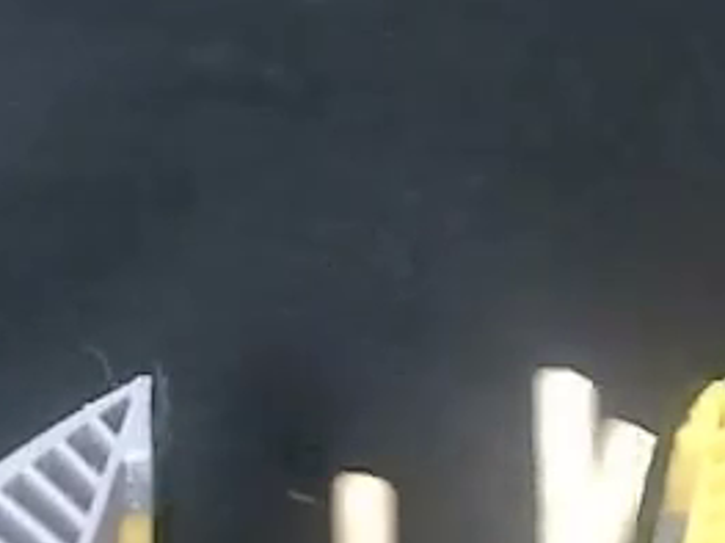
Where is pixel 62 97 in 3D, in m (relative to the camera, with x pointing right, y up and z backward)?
(-0.037, 0.021, -0.153)

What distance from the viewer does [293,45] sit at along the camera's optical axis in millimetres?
160

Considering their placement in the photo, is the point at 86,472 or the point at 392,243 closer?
the point at 86,472

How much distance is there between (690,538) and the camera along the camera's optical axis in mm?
109

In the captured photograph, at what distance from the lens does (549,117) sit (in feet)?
0.543

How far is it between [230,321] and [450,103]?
4.0 centimetres

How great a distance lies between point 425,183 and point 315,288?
0.065ft

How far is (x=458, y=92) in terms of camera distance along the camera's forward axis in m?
0.163

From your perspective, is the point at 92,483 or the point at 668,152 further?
the point at 668,152

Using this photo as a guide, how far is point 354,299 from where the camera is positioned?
0.157m

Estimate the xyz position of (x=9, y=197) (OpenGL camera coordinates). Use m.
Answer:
(-0.043, 0.009, -0.150)

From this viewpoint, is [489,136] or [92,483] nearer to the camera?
[92,483]

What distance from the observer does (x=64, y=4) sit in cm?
15.4

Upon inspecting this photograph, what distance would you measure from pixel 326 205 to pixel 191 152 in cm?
1.8

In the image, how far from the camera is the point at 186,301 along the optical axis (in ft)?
0.501

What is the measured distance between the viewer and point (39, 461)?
4.57 inches

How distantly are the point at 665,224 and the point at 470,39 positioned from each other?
0.116 ft

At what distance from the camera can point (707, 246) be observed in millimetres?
168

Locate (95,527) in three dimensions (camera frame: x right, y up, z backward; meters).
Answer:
(-0.023, -0.022, -0.107)

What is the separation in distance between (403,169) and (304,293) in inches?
0.82

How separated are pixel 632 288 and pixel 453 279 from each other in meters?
0.024
